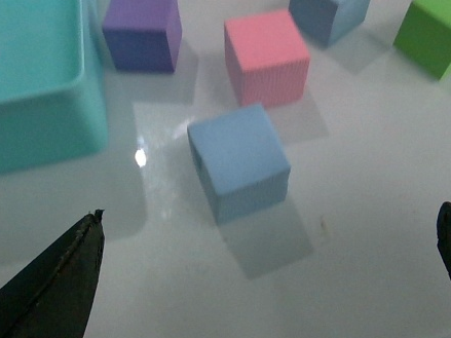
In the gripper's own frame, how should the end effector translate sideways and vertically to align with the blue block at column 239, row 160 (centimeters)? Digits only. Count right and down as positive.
0.5, 9.5

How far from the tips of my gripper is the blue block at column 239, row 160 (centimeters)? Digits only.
18.0

